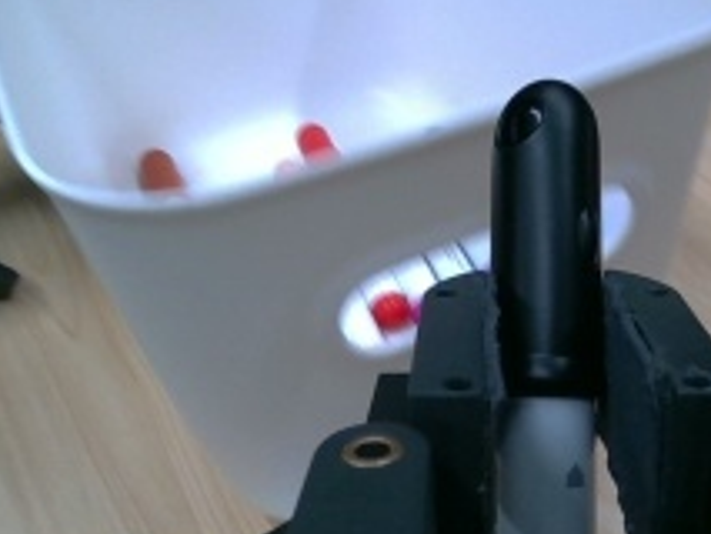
How long would a straight line from the point at (368,51) to the point at (235,135) be?
(a) 2.9 centimetres
(b) 4.1 centimetres
(c) 5.9 centimetres
(d) 8.4 centimetres
=> d
Say the depth of the point at (398,191).
(a) 51.7 centimetres
(b) 96.0 centimetres
(c) 27.9 centimetres
(d) 15.0 centimetres
=> d
Quick one: depth of the point at (125,138)?
(a) 9.4 centimetres
(b) 23.8 centimetres
(c) 15.0 centimetres
(d) 38.0 centimetres
=> d
Checking: how far is the point at (235,135) from my camera right now?
(a) 359.6 centimetres
(b) 173.6 centimetres
(c) 40.4 centimetres
(d) 83.8 centimetres
=> c
how far is it the point at (125,138) to the point at (398,191)
(a) 7.2 centimetres
(b) 13.8 centimetres
(c) 26.3 centimetres
(d) 3.8 centimetres
=> c
From the camera's point of view, is the point at (368,51) or the point at (705,392) farther away?
(a) the point at (368,51)
(b) the point at (705,392)
=> a
How far does the point at (572,375) lie from the point of view of this shot?
(a) 9.0 centimetres
(b) 4.1 centimetres
=> a
What distance separates the point at (669,522) from the camera?
(a) 23.4 centimetres
(b) 7.1 centimetres
(c) 10.5 centimetres
(d) 15.7 centimetres
=> b
